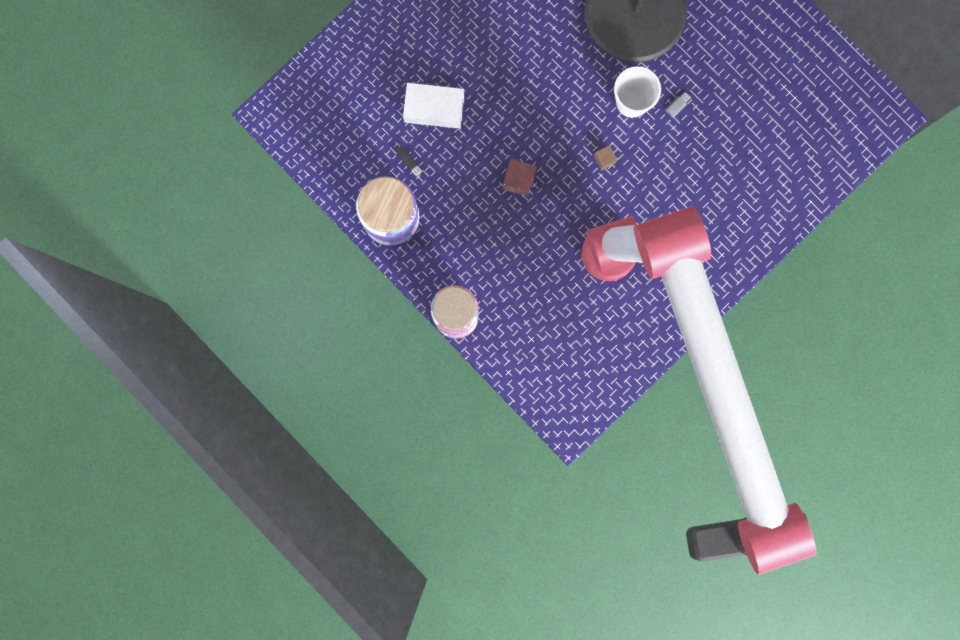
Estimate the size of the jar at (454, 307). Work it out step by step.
True span ≈ 7.5 cm
Opposite edges: (454, 285), (454, 337)
Span in pixels = 337 − 285 = 52 px
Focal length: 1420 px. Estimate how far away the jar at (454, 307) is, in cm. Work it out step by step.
Distance = focal length × true span / span in pixels = 1420 × 7.5 / 52 = 204.8 cm
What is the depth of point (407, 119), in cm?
216.6
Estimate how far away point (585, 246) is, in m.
2.141
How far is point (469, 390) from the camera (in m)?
2.873
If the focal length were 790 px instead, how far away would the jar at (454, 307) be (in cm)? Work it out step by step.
Distance = focal length × true span / span in pixels = 790 × 7.5 / 52 = 113.9 cm
